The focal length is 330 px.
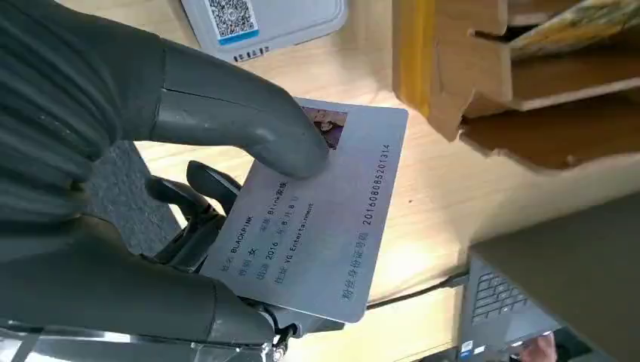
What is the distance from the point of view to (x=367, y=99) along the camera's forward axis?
0.28 metres

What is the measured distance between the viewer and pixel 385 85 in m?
0.28

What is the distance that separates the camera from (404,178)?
1.082 ft

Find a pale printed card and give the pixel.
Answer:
[324, 227]

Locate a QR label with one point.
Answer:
[232, 18]
